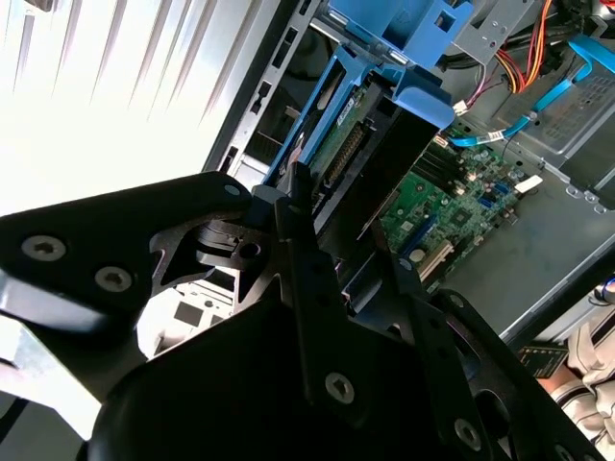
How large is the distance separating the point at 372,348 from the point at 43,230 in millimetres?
69

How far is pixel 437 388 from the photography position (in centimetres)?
7.8

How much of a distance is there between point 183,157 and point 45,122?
16.2 centimetres

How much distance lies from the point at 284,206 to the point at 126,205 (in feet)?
0.153

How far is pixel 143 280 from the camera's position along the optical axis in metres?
0.072

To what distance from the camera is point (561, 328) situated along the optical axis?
612 mm

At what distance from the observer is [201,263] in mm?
107

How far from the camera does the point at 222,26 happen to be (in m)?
0.393

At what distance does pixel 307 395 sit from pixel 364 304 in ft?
0.215

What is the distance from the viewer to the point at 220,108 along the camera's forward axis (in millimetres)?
436

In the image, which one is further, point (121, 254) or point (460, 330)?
point (460, 330)

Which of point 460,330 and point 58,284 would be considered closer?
point 58,284

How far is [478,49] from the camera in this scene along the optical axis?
256mm

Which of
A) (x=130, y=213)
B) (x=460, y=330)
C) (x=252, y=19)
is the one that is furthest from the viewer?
(x=252, y=19)

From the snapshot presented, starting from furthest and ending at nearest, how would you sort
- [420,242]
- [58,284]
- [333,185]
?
[420,242] → [333,185] → [58,284]

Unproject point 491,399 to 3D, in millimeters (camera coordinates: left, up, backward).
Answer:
(-50, -46, -101)

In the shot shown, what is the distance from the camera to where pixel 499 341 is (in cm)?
11.2

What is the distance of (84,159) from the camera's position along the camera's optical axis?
0.466 metres

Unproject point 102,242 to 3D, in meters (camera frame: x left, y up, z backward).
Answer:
(0.040, -0.003, -0.074)

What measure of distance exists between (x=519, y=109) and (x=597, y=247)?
6.14 inches

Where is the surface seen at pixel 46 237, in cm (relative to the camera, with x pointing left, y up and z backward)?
(4.8, -0.2, -7.0)

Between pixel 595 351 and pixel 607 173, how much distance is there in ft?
2.158

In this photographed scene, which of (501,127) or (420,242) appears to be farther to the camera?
(420,242)
